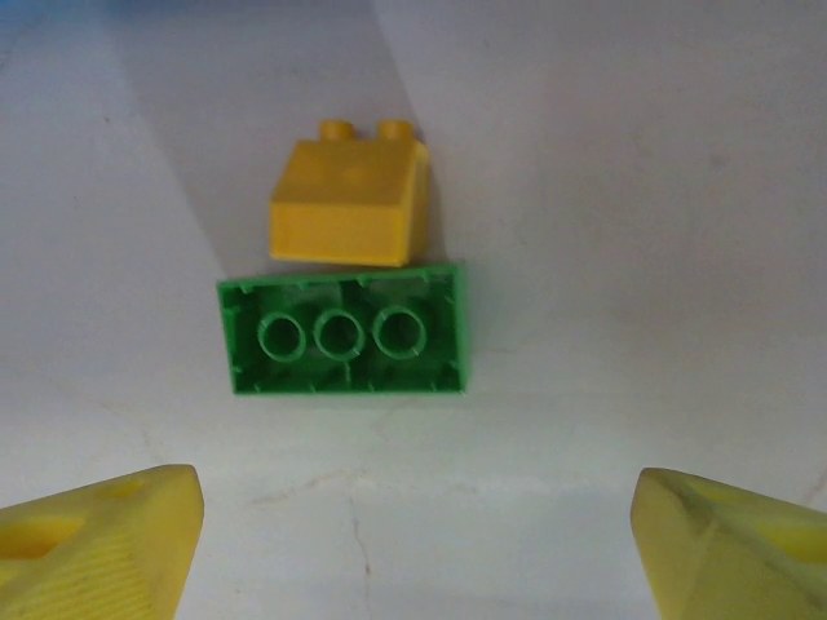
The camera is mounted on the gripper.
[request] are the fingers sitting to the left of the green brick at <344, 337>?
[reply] no
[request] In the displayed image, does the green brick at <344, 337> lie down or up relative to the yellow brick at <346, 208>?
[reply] down
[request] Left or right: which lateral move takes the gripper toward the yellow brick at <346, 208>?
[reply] left
